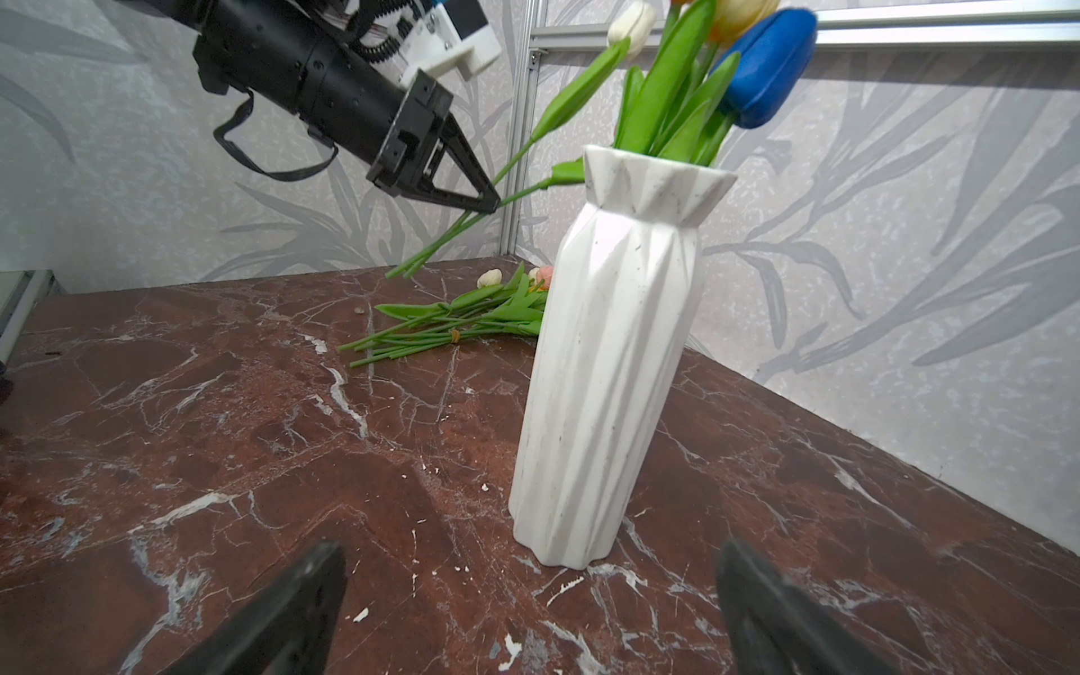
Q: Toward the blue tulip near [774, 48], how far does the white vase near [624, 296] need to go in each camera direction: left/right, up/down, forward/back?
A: Right 0.06 meters, up 0.09 meters and back 0.02 meters
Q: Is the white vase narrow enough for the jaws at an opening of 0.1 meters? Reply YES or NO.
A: YES
